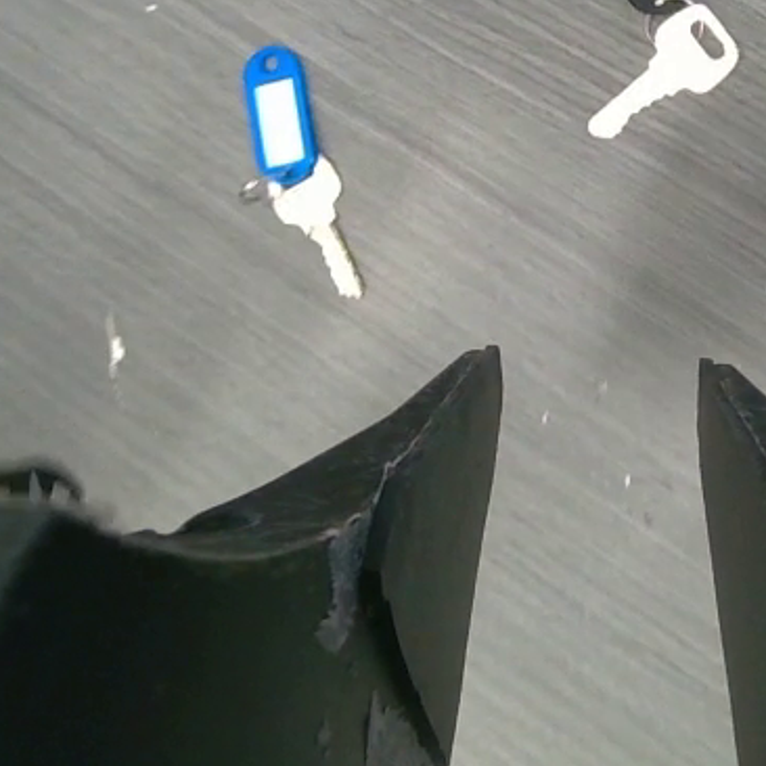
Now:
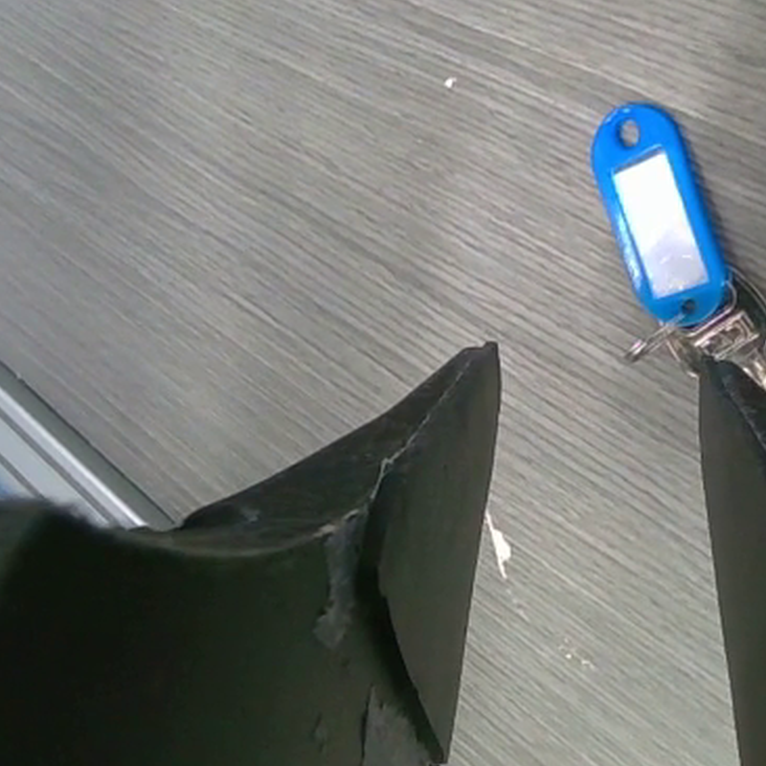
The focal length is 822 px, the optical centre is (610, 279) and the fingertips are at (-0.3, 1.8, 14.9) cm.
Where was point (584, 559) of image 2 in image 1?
[184, 356]
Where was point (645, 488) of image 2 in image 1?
[239, 300]
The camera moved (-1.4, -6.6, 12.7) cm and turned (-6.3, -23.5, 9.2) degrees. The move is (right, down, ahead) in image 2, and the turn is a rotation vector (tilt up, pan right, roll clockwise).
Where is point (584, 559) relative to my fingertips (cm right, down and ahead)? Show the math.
Match in image 1: (184, 356)
Lens distortion: small
With the camera's turn undone = (184, 356) rotated by (6.3, 23.5, -9.2) degrees = (563, 295)
Shift in y = 295 − 559 = -264 px
Pixels from centre = 295 − 279 = 16 px
Depth = (focal length × move down − pixels from centre × move ahead) ÷ shift = (822 × (-6.6) − 16 × 12.7) ÷ (-264) = (-5425.2 − 203.2) ÷ (-264) = -5628.4 ÷ (-264) = 21.3 cm
Right of the camera = (x − centre x) × depth ÷ focal length = (584 − 610) × 21.3 ÷ 822 = -0.7 cm
Down from the camera = (y − centre y) × depth ÷ focal length = (559 − 279) × 21.3 ÷ 822 = 7.3 cm
Offset = (right, down, depth) − fingertips = (-0.7, 7.3, 21.3) − (-0.3, 1.8, 14.9) = (-0.4, 5.5, 6.4) cm
Would closing now pinch that exact spot? no
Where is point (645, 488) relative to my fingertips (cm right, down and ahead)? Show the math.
Match in image 1: (239, 300)
Lens distortion: small
With the camera's turn undone = (239, 300) rotated by (6.3, 23.5, -9.2) degrees = (598, 239)
Shift in y = 239 − 488 = -249 px
Pixels from centre = 239 − 279 = -40 px
Depth = (focal length × move down − pixels from centre × move ahead) ÷ shift = (822 × (-6.6) − (-40) × 12.7) ÷ (-249) = (-5425.2 − (-508)) ÷ (-249) = -4917.2 ÷ (-249) = 19.7 cm
Right of the camera = (x − centre x) × depth ÷ focal length = (645 − 610) × 19.7 ÷ 822 = 0.8 cm
Down from the camera = (y − centre y) × depth ÷ focal length = (488 − 279) × 19.7 ÷ 822 = 5.0 cm
Offset = (right, down, depth) − fingertips = (0.8, 5.0, 19.7) − (-0.3, 1.8, 14.9) = (1.1, 3.2, 4.8) cm
Would closing now pinch that exact spot? no
